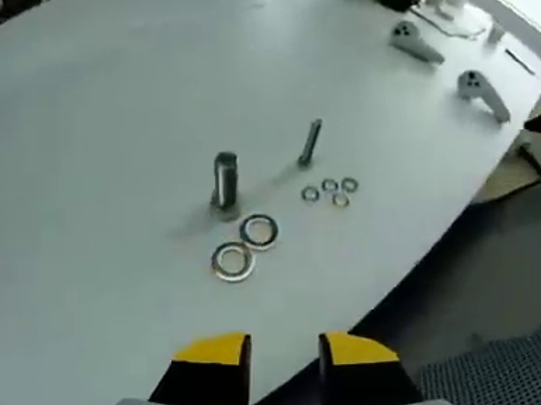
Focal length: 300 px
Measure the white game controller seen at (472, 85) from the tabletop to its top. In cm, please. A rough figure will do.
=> 5 cm.
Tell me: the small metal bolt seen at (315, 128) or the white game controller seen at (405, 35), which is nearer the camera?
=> The small metal bolt.
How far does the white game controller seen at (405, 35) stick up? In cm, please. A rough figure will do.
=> 5 cm.
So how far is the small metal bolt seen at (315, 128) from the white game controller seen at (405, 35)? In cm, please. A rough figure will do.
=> 44 cm.
